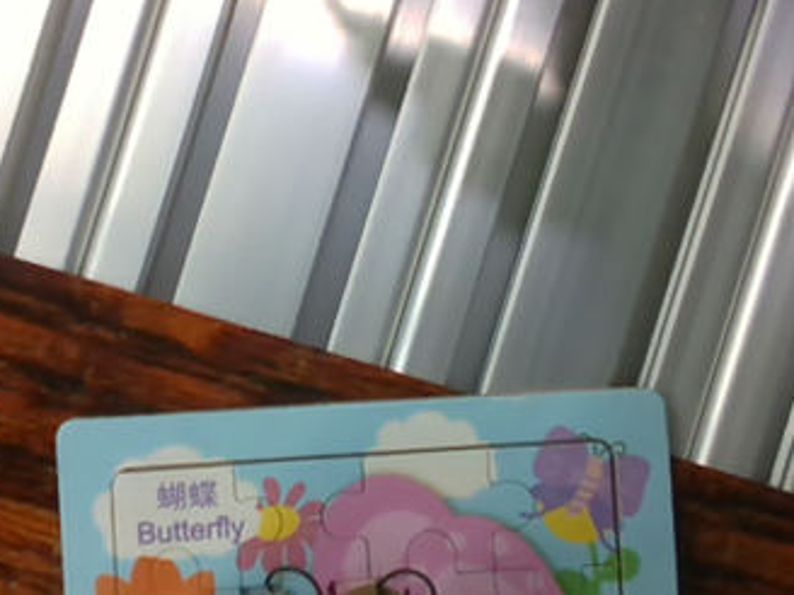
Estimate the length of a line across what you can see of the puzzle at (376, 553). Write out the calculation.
Real size ≈ 14.7 cm
Endpoints: (65, 569), (672, 538)
Apparent size = sqrt((672 - 65)^2 + (569 - 538)^2) = 608 px
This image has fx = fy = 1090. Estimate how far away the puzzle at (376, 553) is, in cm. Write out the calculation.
Depth = focal length * real size / apparent size = 1090 * 14.7 / 608 = 26.4 cm
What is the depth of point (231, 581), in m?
0.26
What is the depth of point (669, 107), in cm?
27.5
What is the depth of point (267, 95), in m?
0.27
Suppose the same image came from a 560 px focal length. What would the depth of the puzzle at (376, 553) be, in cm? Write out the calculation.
Depth = focal length * real size / apparent size = 560 * 14.7 / 608 = 13.5 cm
